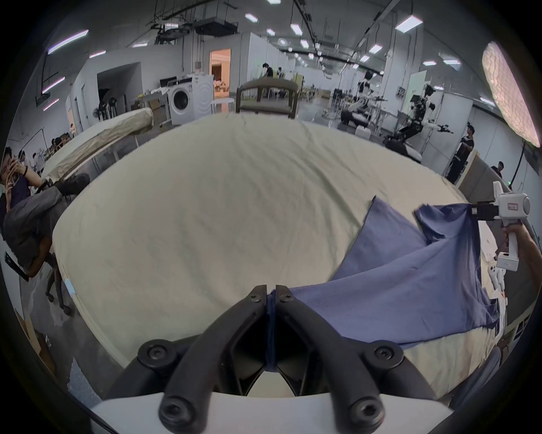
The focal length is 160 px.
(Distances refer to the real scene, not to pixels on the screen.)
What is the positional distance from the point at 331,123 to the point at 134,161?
387.1 cm

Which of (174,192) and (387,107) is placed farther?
(387,107)

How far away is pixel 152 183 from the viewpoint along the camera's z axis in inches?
13.57

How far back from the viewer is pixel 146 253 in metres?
0.22

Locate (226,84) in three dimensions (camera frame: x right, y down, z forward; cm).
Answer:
(-193.0, -577.2, 522.5)

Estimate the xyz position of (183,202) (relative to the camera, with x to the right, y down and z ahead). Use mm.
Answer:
(-184, -32, 305)

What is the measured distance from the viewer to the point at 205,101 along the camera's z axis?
82.25 inches

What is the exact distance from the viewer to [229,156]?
1.472ft

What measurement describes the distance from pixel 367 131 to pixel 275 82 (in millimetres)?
2308

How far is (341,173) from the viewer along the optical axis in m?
0.44

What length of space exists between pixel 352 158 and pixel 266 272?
0.54 meters

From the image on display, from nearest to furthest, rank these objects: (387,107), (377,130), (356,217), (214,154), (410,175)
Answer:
(356,217) → (214,154) → (410,175) → (377,130) → (387,107)

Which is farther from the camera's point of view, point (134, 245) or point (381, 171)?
point (381, 171)

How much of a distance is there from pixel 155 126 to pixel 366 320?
3962mm

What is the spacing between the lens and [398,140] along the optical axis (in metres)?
1.84

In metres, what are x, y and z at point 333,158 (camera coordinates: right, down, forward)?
(0.215, -0.202, 0.504)

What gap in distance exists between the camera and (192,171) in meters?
0.38

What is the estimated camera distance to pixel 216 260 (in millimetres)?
228

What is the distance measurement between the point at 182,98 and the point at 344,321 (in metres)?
3.07

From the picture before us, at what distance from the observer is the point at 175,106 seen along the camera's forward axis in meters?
1.96

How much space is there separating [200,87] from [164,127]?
1038mm

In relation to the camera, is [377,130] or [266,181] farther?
[377,130]

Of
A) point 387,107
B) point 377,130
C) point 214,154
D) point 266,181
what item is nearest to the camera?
point 266,181
